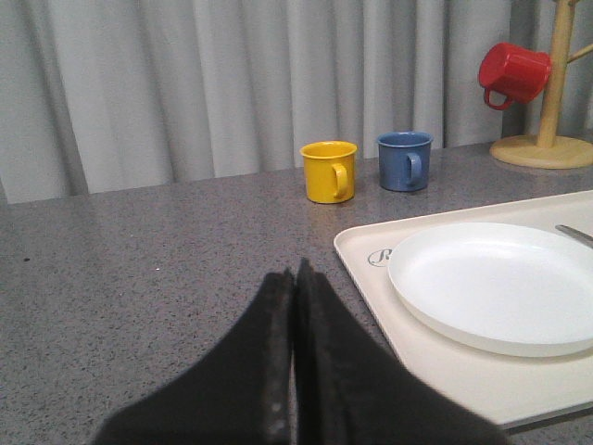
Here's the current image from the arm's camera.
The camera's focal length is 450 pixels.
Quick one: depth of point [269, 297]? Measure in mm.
approx. 104 millimetres
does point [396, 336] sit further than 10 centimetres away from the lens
yes
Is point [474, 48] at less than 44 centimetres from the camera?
no
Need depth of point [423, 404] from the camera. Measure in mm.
approx. 63 millimetres
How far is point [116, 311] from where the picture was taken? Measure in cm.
approx. 42.2 centimetres
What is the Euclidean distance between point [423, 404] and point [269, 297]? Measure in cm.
approx. 4.8 centimetres
